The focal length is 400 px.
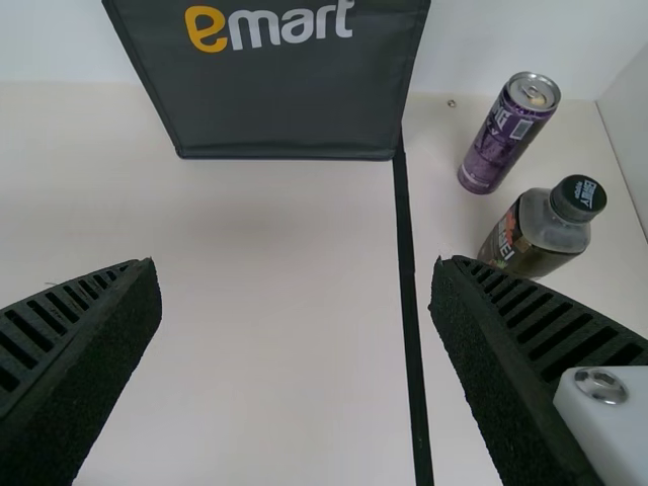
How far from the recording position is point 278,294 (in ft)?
1.498

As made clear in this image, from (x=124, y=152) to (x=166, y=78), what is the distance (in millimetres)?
175

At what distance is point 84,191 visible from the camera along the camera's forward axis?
509 mm

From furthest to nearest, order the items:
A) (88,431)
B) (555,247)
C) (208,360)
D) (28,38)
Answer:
(28,38) → (208,360) → (555,247) → (88,431)

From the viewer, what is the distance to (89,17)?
499mm

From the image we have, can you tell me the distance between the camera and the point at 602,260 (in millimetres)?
488

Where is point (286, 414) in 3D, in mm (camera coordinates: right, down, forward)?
(-39, 174, 401)

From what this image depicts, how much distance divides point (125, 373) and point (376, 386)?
359 millimetres

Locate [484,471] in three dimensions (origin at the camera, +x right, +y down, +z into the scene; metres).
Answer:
(0.156, 0.223, 0.384)

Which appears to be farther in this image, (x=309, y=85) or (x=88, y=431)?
(x=309, y=85)

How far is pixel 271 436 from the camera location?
392 mm

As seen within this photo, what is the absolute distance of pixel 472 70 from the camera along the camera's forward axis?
0.565 metres

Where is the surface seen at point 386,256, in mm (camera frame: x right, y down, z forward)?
(74, 17, 480)

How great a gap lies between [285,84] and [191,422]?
14.17 inches

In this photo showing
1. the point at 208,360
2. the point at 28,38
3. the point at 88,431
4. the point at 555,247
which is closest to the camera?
the point at 88,431

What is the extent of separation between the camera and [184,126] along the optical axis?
1.570ft

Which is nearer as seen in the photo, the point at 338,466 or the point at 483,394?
the point at 483,394

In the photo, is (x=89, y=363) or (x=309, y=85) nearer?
(x=89, y=363)

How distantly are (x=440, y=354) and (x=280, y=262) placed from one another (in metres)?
0.208

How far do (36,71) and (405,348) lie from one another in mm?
641

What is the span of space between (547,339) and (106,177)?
562 mm

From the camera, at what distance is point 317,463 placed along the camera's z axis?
38.3 cm

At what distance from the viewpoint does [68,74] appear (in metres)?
0.579
